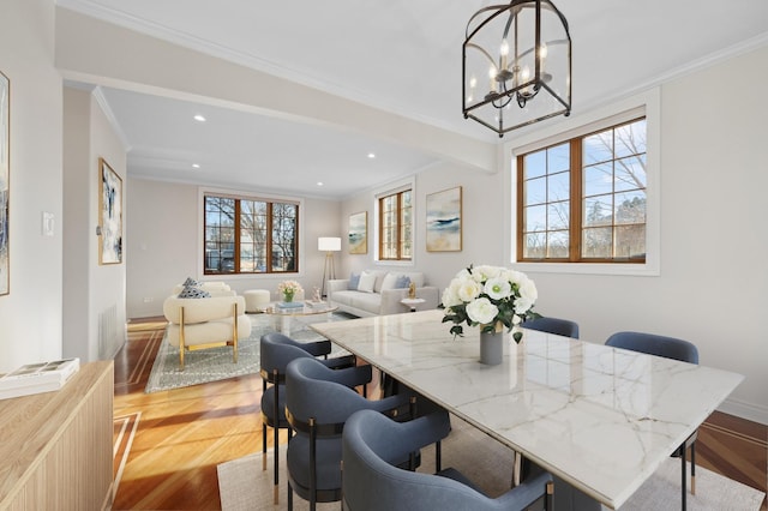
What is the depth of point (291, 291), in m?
4.70
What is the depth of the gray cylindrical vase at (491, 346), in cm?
132.6
